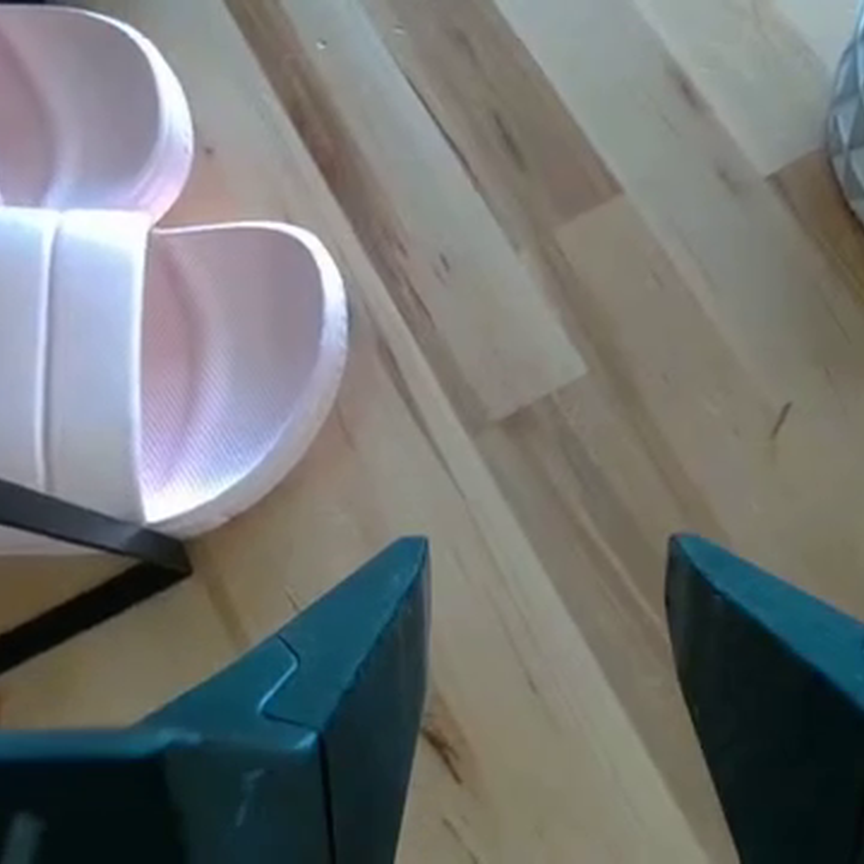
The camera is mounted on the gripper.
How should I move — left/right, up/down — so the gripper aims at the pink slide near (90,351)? left 4.3 in, up 0.3 in
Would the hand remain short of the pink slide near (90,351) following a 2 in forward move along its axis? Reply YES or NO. YES
